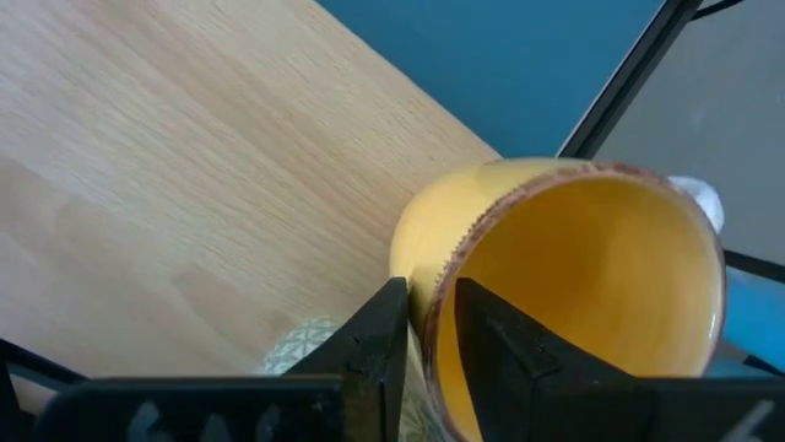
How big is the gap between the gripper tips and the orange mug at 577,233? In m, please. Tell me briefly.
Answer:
Around 0.066 m to the orange mug at 577,233.
